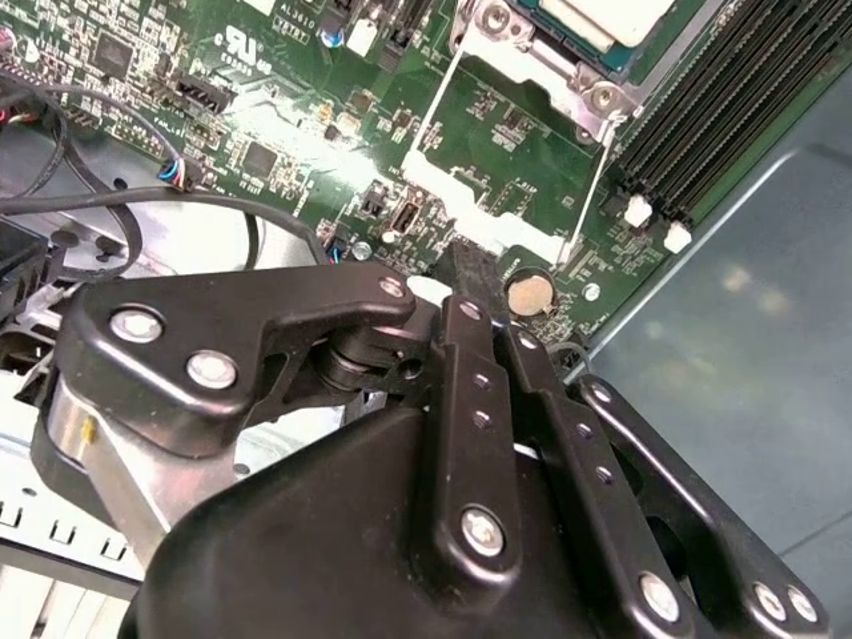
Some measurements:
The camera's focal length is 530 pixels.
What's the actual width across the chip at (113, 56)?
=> Maybe 0.5 inches.
